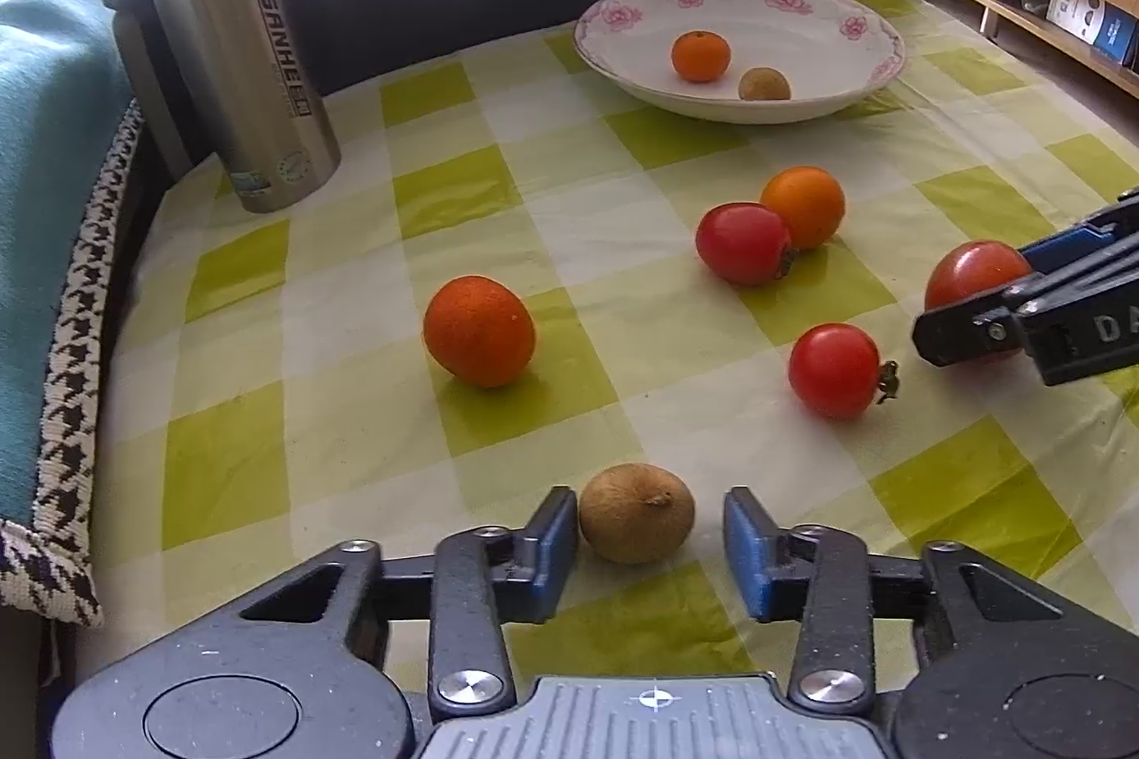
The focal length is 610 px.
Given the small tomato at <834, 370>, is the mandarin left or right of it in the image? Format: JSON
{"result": "left"}
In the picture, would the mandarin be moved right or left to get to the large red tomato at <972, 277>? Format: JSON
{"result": "right"}
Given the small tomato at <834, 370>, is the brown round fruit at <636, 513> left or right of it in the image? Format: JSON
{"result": "left"}
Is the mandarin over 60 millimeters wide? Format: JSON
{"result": false}
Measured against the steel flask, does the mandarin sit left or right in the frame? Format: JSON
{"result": "right"}
